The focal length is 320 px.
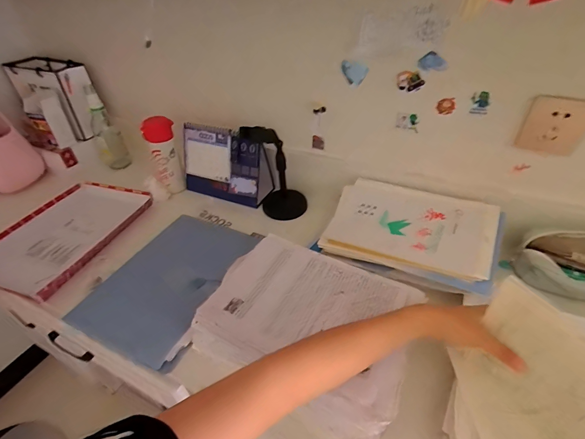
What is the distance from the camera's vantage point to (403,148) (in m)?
0.68

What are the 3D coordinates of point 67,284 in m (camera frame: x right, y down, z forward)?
(-0.448, 0.130, 0.641)

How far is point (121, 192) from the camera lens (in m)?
0.84

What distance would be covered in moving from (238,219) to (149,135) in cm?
29.2

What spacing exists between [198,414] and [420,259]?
16.90 inches

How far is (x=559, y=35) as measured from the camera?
18.31 inches

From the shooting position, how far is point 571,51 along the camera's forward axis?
470 millimetres

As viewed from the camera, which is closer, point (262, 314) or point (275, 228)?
point (262, 314)

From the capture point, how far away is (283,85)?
3.542 feet

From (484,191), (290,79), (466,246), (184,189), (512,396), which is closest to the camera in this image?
(512,396)

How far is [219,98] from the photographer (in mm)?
1074

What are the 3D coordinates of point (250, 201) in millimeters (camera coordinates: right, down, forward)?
(-106, -46, 809)

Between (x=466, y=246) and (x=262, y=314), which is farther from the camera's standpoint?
(x=466, y=246)

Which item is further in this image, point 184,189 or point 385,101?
point 184,189

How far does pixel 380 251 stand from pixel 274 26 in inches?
24.69

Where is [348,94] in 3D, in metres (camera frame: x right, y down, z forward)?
(0.115, -0.257, 0.660)

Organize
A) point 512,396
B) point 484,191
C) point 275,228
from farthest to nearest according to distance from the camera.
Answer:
1. point 275,228
2. point 484,191
3. point 512,396

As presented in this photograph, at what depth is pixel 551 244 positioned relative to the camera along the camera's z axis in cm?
62.6

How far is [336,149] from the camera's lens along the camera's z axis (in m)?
0.74

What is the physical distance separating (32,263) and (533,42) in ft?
3.35

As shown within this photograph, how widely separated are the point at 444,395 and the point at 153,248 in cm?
60.1

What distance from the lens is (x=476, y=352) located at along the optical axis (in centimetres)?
42.6

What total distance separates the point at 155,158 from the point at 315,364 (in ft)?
2.20
